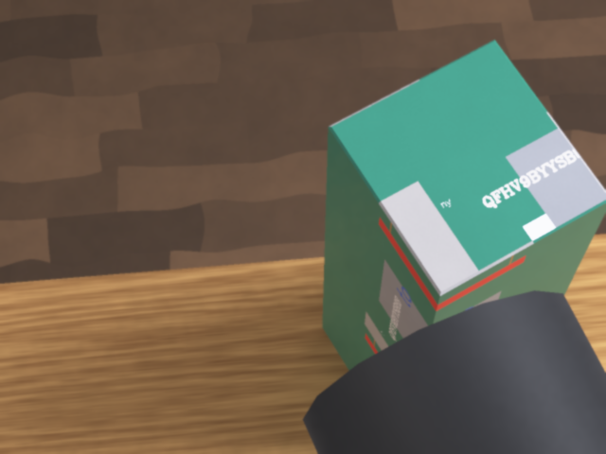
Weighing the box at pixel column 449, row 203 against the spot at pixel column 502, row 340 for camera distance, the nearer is the spot at pixel column 502, row 340.
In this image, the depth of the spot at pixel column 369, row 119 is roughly 18.1 inches.
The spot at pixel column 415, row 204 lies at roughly 17.7 inches from the camera.
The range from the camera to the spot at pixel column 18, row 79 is 67.6 inches.
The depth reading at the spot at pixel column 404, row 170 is 17.9 inches.
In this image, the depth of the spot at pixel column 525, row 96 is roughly 18.3 inches.
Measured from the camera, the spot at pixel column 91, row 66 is 67.9 inches away.
